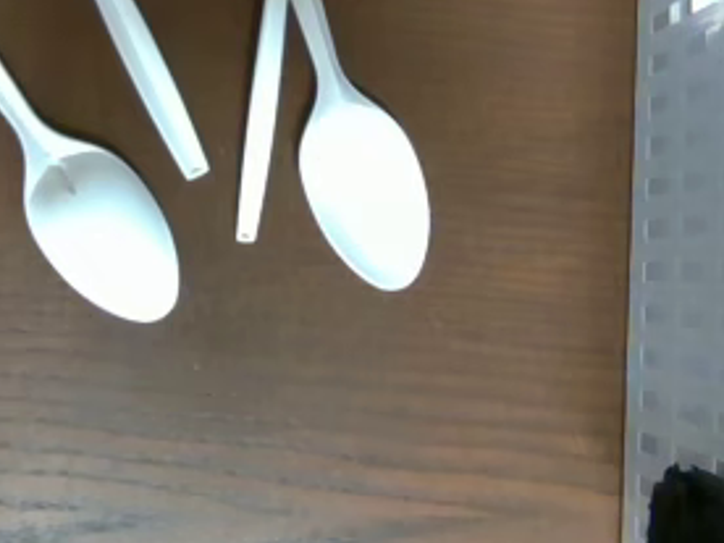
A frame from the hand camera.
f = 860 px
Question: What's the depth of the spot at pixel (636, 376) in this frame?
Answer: Roughly 295 millimeters.

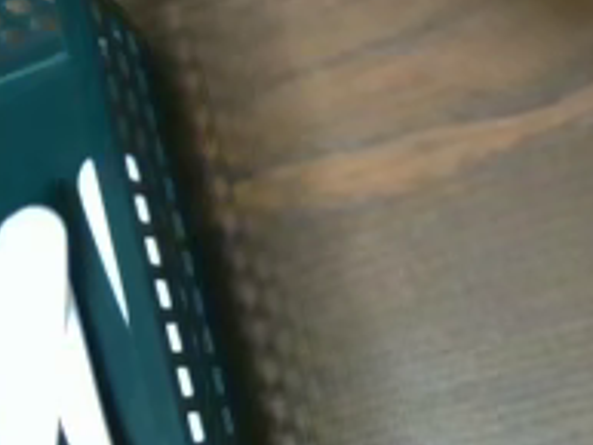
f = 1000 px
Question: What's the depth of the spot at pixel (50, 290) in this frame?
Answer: Roughly 319 millimeters.

